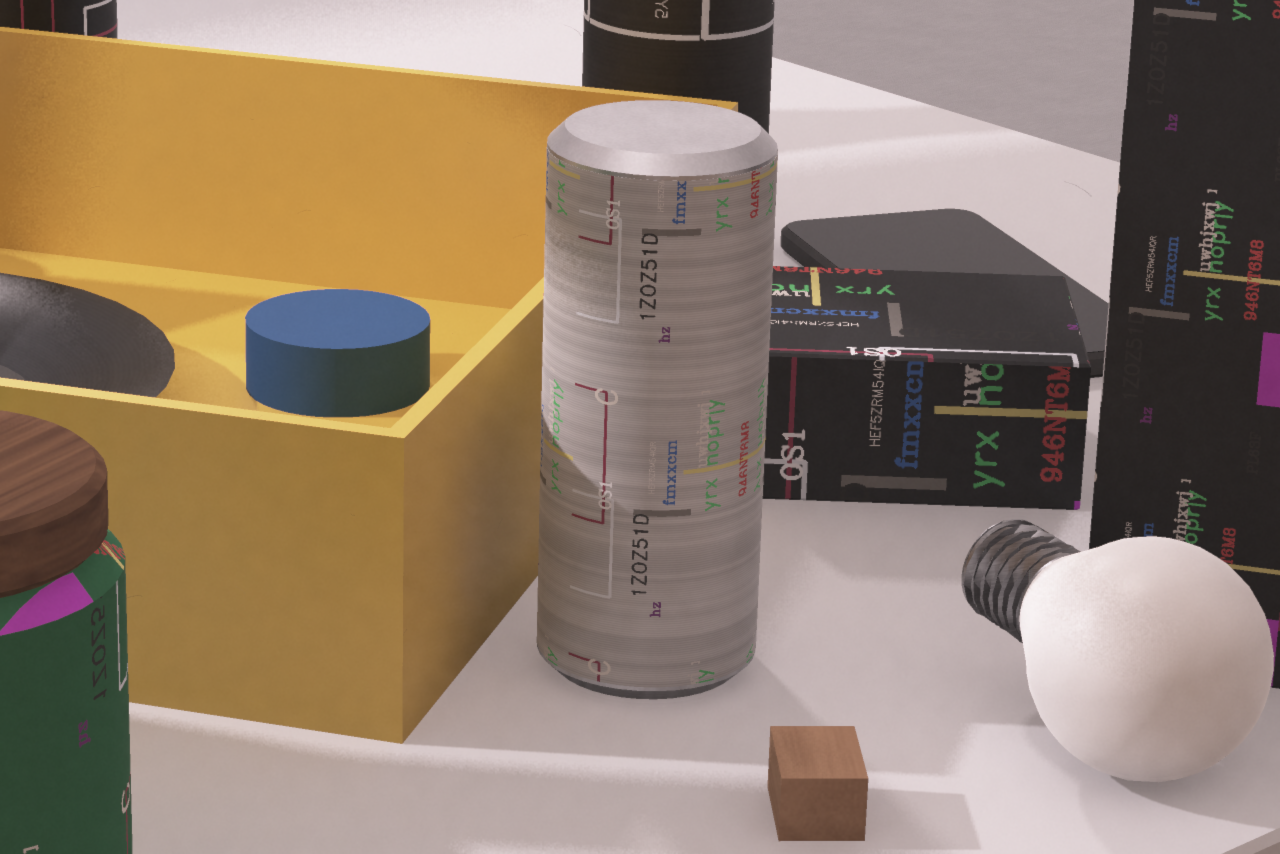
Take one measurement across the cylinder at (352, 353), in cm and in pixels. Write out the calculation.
Physical size ≈ 5.2 cm
Edge pixels: (246, 353), (429, 353)
Size in the image = 429 - 246 = 183 px
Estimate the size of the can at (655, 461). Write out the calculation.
Physical size ≈ 14.0 cm
Edge pixels: (651, 698), (663, 101)
Size in the image = √((663 - 651)² + (698 - 101)²) = 597 px
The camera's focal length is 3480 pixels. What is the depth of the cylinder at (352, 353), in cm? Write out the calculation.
Distance from the camera = focal length · physical size / size in the image = 3480 · 5.2 / 183 = 98.9 cm
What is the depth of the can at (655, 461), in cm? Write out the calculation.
Distance from the camera = focal length · physical size / size in the image = 3480 · 14.0 / 597 = 81.6 cm
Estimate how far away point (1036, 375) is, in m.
0.930
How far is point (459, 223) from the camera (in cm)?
107.5
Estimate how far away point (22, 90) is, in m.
1.101
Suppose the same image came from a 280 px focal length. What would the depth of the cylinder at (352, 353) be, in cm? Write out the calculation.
Distance from the camera = focal length · physical size / size in the image = 280 · 5.2 / 183 = 8.0 cm
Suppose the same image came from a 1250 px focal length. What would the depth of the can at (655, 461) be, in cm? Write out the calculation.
Distance from the camera = focal length · physical size / size in the image = 1250 · 14.0 / 597 = 29.3 cm
